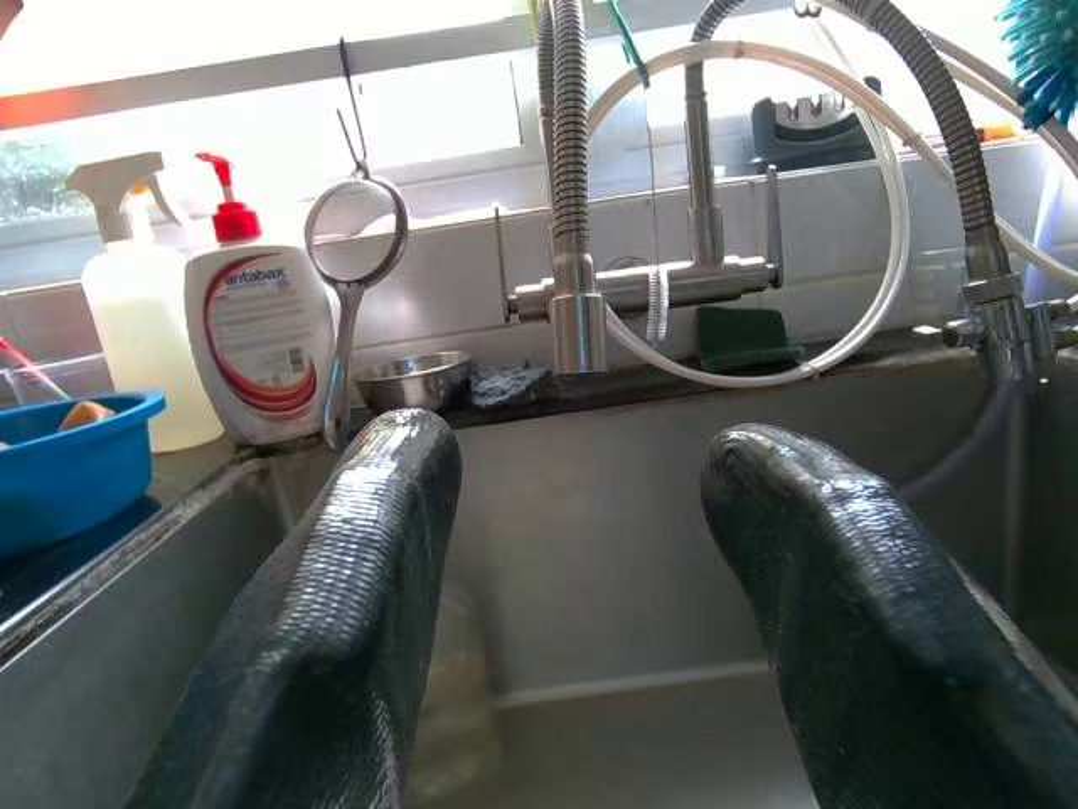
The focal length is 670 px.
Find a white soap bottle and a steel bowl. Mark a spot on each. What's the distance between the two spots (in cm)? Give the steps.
White soap bottle: pixel (132, 282), depth ≈ 45.7 cm
Steel bowl: pixel (428, 380), depth ≈ 45.7 cm
Difference in the image plane ≈ 21.6 cm
Depth difference = 45.7 − 45.7 = 0.0 cm
Distance = √(difference in the image plane² + depth difference²) = √(21.6² + 0.0²) = 21.6 cm
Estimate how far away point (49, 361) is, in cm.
49.0
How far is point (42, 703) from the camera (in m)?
0.247
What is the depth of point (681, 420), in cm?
46.3
